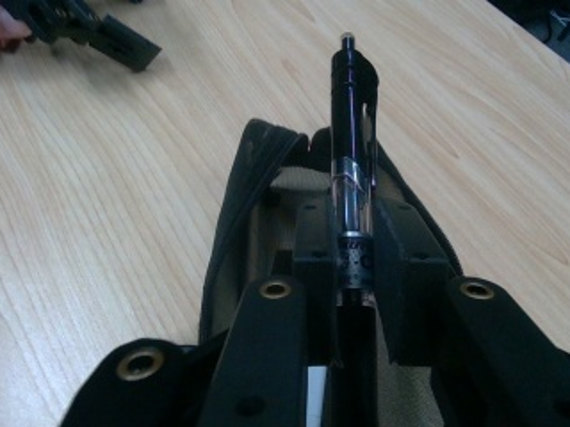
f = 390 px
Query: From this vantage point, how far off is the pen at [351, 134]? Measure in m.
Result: Roughly 0.129m
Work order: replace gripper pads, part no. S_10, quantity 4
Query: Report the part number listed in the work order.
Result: S_10
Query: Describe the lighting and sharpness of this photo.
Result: The lighting is rather dim, with dark areas losing detail, and the picture is somewhat soft and grainy.
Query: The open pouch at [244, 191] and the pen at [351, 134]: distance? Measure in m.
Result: Roughly 0.050m
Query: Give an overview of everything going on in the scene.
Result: A black gripper reaches in from the bottom of the view and holds a black and clear pen upright between its jaws. Behind it, an open zippered pouch rests on a light wood-grain table. At the top left, part of a hand is visible next to another dark mechanical piece.
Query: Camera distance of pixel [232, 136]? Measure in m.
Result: Roughly 0.261m
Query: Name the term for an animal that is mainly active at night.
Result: Nocturnal
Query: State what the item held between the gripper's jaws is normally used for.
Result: It is normally used for writing or drawing on paper.
